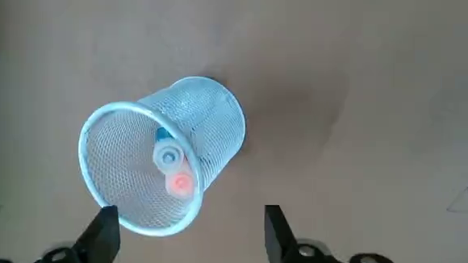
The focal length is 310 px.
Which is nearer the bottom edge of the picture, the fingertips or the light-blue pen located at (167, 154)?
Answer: The fingertips
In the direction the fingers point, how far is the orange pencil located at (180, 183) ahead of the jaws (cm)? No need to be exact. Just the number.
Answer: 3
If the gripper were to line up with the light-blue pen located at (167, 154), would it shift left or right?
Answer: left
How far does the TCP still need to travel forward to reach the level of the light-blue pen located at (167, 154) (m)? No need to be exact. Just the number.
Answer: 0.03
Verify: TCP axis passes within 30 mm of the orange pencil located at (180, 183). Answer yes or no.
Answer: Yes
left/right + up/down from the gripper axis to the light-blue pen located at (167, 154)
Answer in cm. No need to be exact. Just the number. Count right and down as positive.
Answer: [-2, -2]
